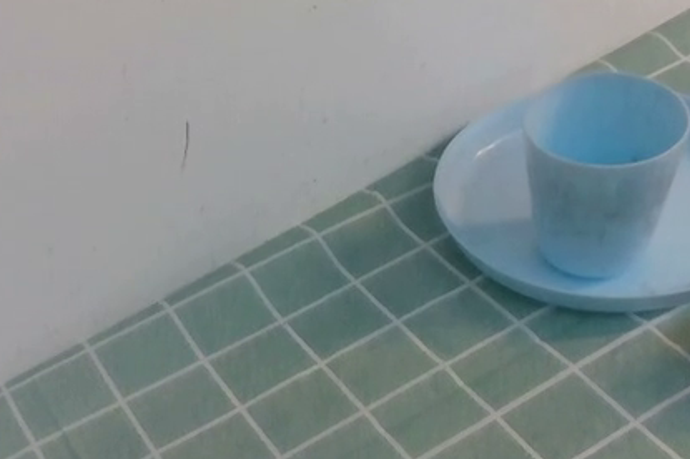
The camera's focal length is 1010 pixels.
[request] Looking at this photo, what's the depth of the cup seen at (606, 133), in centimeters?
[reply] About 54 cm.
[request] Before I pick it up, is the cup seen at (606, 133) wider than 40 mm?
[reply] Yes
